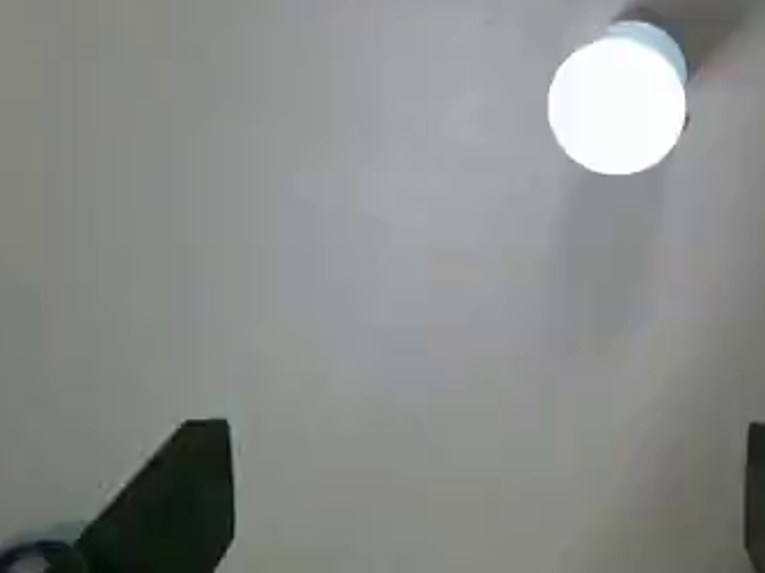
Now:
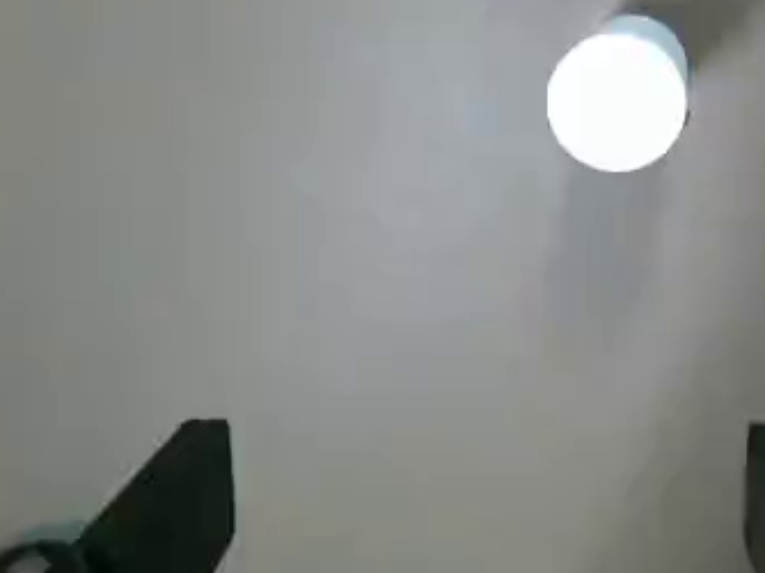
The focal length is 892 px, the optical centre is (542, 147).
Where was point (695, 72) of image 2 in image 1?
[694, 77]
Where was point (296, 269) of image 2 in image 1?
[298, 272]
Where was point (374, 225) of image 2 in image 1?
[376, 228]
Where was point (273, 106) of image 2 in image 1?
[276, 110]
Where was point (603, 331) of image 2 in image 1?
[603, 333]
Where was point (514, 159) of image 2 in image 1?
[515, 163]
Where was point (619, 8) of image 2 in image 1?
[620, 14]
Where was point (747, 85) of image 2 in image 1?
[746, 90]
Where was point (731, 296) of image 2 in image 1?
[730, 299]
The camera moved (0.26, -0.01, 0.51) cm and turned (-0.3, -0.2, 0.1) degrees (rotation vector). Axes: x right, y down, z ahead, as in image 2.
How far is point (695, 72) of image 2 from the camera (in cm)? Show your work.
Match in image 1: (694, 77)
Lens distortion: small
Without the rotation = (694, 77) rotated by (0.3, 0.2, -0.1) degrees = (697, 72)
Shift in x = 697 - 695 = 2 px, too small to triangulate
Depth by eye ≈ 54.7 cm
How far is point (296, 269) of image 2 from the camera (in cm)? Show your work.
Match in image 1: (298, 272)
Lens distortion: small
Without the rotation = (298, 272) rotated by (0.3, 0.2, -0.1) degrees = (302, 268)
Shift in x = 302 - 296 = 6 px, too small to triangulate
Depth by eye ≈ 61.7 cm
